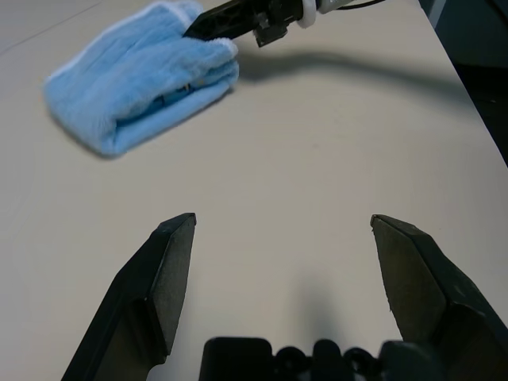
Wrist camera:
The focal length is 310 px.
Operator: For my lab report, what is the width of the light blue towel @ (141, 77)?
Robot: 14.9cm
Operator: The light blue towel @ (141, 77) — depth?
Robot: 27.2cm
